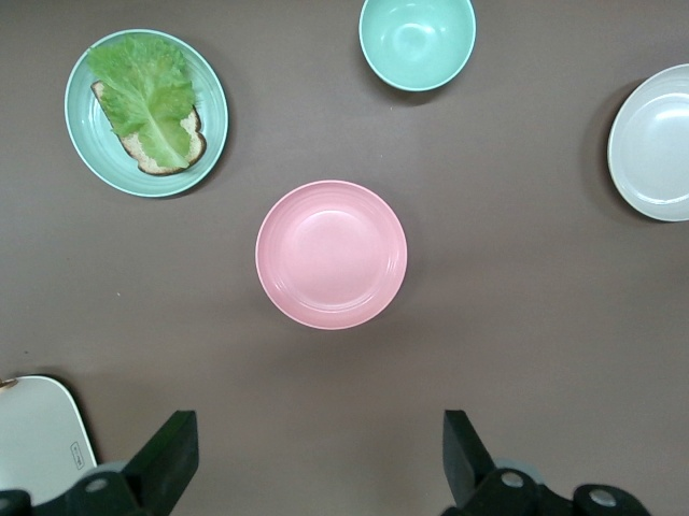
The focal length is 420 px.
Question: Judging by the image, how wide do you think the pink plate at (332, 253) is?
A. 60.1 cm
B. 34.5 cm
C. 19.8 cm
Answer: C

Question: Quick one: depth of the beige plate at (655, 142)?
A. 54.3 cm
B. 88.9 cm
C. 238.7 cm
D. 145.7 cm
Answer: A

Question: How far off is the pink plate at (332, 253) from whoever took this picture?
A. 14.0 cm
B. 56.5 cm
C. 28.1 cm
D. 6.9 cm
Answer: B

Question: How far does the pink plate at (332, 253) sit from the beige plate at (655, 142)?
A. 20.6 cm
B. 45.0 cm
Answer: B

